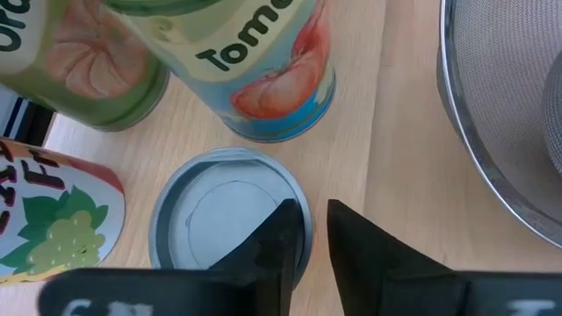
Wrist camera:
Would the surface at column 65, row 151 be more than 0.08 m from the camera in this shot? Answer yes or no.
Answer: Yes.
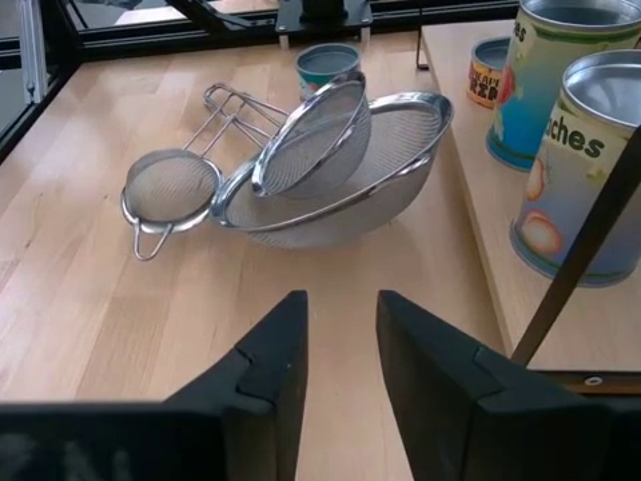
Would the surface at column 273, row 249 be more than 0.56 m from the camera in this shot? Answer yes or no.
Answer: No.
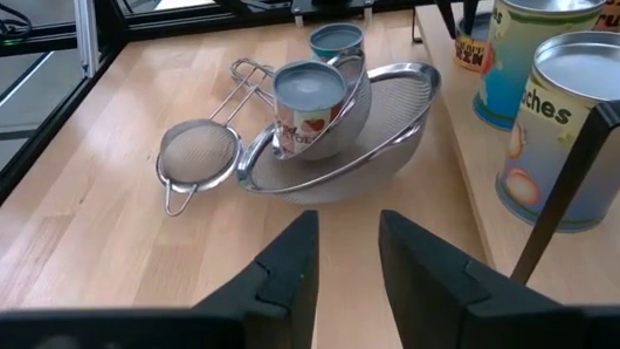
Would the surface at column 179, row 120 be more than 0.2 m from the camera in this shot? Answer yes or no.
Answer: Yes.
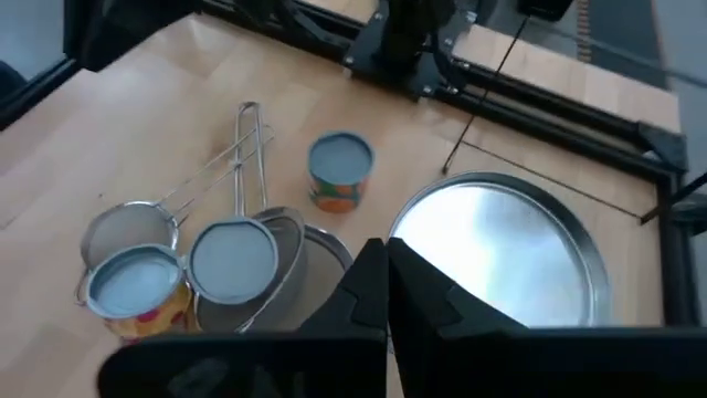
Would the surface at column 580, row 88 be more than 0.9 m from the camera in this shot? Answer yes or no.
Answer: No.
